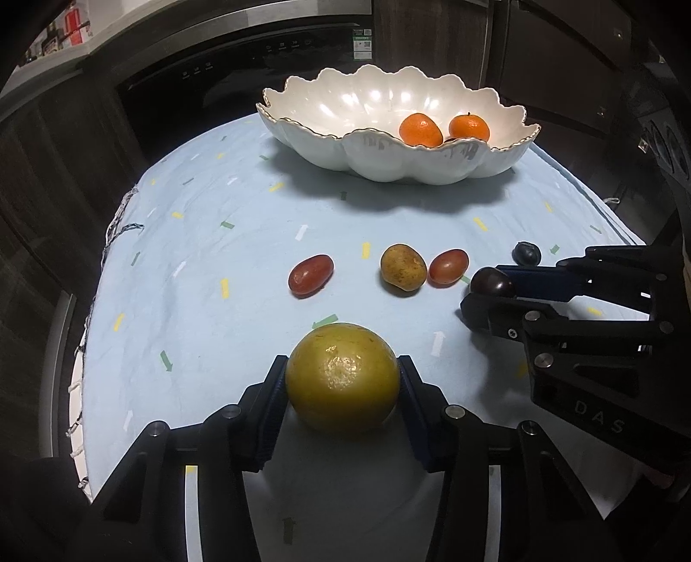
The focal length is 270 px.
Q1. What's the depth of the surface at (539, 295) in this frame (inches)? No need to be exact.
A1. About 5 inches.

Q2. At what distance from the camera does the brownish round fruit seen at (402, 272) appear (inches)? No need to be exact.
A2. About 5 inches.

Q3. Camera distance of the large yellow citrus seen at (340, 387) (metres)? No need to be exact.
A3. I'd estimate 0.09 metres.

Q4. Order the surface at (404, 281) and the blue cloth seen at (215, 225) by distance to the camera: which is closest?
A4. I'd say the surface at (404, 281).

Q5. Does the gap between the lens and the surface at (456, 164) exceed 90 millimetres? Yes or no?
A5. yes

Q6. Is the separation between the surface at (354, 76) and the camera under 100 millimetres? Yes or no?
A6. no

